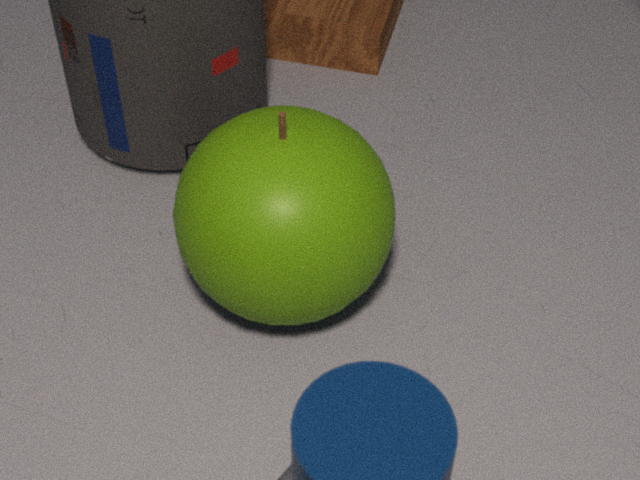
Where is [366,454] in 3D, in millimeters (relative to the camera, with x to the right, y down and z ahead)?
(8, 38, 175)

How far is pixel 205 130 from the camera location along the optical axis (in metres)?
0.41

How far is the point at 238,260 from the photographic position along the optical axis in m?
0.33

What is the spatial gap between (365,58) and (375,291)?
0.14 m

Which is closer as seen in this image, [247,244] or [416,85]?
[247,244]

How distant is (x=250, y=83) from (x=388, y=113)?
7.3cm

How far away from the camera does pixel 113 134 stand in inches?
16.19

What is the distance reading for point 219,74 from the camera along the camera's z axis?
1.296 feet

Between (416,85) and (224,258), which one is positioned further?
(416,85)

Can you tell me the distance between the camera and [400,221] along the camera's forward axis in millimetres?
408

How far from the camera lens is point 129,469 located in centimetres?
32.9

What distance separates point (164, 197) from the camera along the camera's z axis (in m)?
0.42

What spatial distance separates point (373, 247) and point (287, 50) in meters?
0.17

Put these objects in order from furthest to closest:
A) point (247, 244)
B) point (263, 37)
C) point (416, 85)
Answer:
point (416, 85)
point (263, 37)
point (247, 244)

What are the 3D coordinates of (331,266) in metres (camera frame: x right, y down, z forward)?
(0.004, 0.009, 0.328)

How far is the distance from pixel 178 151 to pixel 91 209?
0.04 m

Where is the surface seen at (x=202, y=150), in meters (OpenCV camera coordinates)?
(-0.040, -0.031, 0.342)

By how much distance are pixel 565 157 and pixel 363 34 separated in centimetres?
10.8

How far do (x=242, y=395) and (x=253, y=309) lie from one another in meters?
0.03

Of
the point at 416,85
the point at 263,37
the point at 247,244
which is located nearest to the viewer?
the point at 247,244

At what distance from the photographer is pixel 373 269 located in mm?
343

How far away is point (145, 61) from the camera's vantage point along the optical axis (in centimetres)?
37.9
